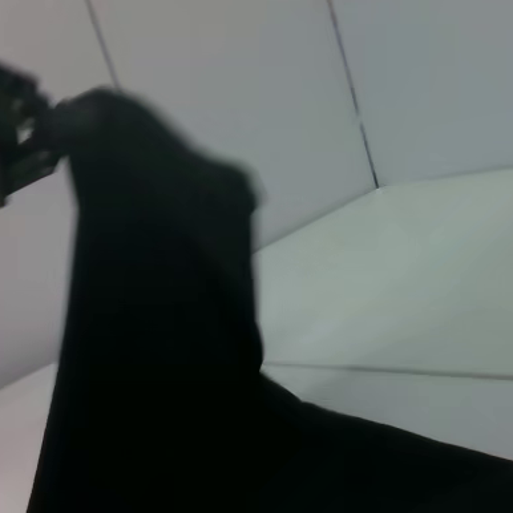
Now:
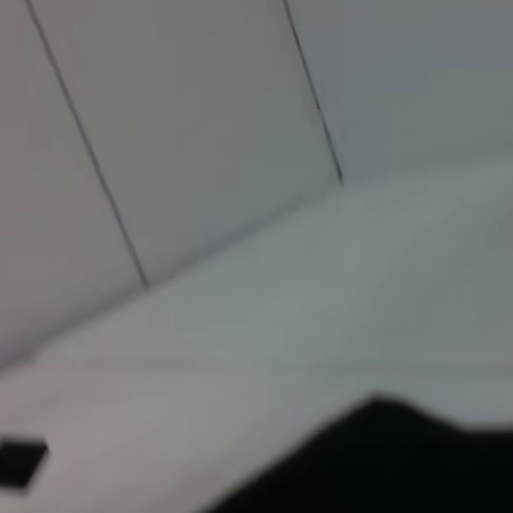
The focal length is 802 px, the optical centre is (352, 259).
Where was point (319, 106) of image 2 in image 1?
[358, 112]
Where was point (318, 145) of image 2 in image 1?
[355, 150]
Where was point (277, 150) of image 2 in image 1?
[315, 153]
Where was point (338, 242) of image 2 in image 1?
[371, 245]
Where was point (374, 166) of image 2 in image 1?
[409, 172]
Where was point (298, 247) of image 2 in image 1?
[332, 248]
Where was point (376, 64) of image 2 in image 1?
[416, 73]
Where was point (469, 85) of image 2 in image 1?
[506, 97]
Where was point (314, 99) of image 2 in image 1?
[353, 104]
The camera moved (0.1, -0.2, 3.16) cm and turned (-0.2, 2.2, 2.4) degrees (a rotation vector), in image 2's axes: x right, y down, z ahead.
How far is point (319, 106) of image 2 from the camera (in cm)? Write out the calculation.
Same point in image 1: (358, 112)
Lens distortion: small
Corrected for the turn = (358, 112) rotated by (0.2, -2.2, -2.4) degrees = (321, 110)
Parallax in y = 110 - 106 = 4 px, too small to triangulate
Depth ≈ 122.6 cm
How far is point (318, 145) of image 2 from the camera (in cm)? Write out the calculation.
Same point in image 1: (355, 150)
Lens distortion: small
Corrected for the turn = (355, 150) rotated by (0.2, -2.2, -2.4) degrees = (320, 148)
Parallax in y = 148 - 145 = 3 px, too small to triangulate
Depth ≈ 122.3 cm
